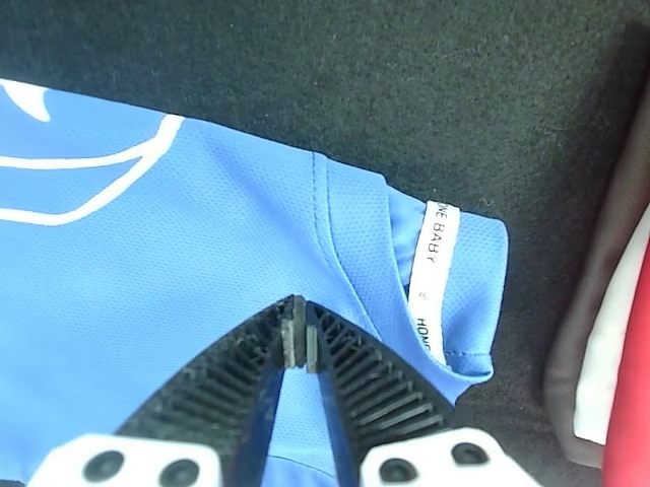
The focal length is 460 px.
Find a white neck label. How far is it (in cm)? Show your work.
Position in the image: (436, 255)
Edges: (425, 348), (439, 202)
Apparent size = sqrt((439 - 425)^2 + (348 - 202)^2) = 147 px
True size ≈ 4.7 cm
Distance from the camera = focal length * true size / apparent size = 460 * 4.7 / 147 = 14.7 cm
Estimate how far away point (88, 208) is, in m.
0.16
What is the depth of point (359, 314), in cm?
15.1
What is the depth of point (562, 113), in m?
0.16
